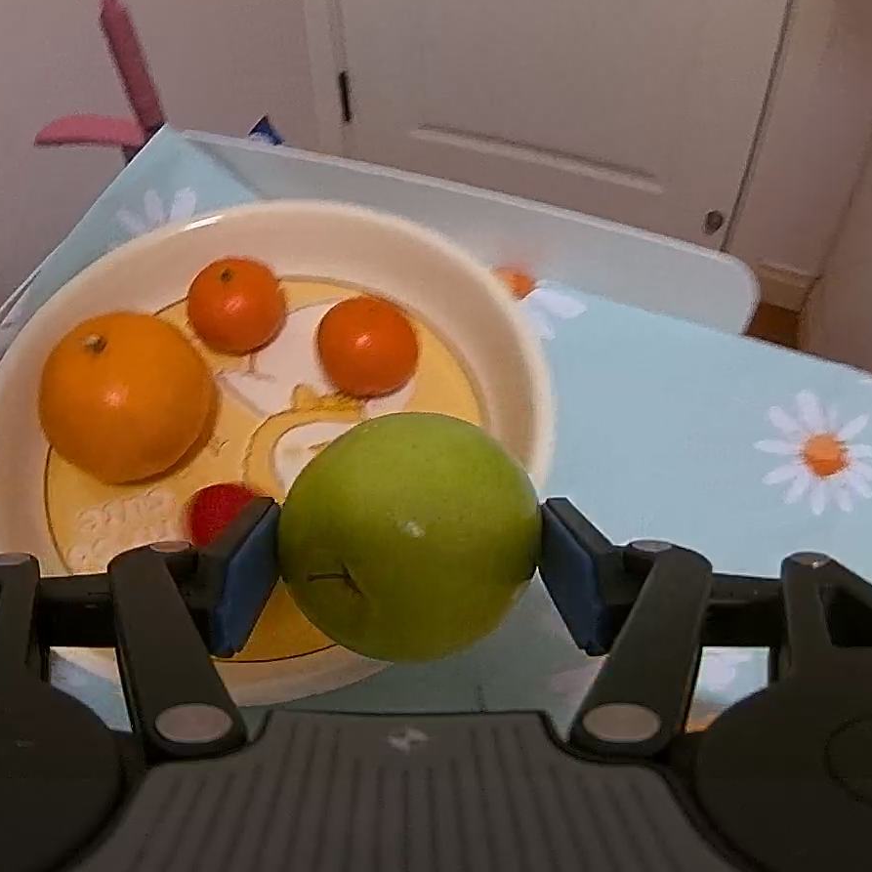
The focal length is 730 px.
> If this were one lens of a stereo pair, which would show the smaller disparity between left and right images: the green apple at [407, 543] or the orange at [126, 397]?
the orange
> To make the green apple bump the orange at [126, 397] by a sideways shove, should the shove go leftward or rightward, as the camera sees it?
leftward
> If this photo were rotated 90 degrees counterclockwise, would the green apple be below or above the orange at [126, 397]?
above
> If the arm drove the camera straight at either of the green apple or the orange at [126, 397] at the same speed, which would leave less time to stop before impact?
the green apple
